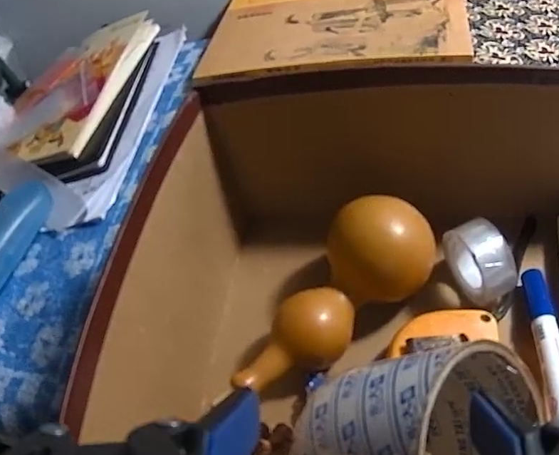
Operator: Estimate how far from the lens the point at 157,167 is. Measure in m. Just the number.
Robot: 0.247
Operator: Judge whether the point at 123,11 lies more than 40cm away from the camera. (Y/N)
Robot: Y
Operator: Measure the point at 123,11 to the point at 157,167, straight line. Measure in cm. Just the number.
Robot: 47.9
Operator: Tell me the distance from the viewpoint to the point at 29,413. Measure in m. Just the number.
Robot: 0.322
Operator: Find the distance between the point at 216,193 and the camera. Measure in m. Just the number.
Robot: 0.305
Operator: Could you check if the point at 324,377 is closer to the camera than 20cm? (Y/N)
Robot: N
